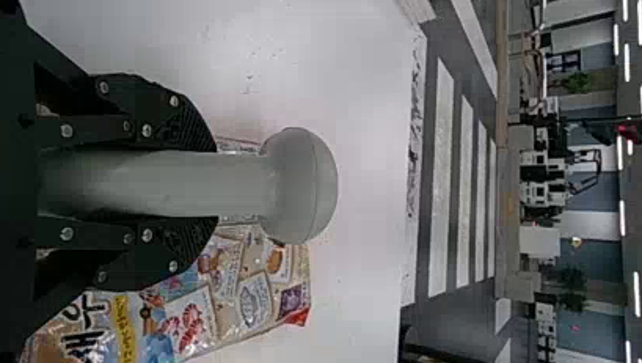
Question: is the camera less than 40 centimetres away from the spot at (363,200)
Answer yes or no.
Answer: No

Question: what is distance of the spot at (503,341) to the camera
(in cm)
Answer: That's 635.8 centimetres.

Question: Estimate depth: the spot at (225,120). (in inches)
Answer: I'd estimate 11.6 inches.

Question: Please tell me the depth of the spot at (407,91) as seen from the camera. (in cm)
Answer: The camera is 62.0 centimetres from the spot at (407,91).

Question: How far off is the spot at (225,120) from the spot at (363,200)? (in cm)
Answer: About 24.8 centimetres.

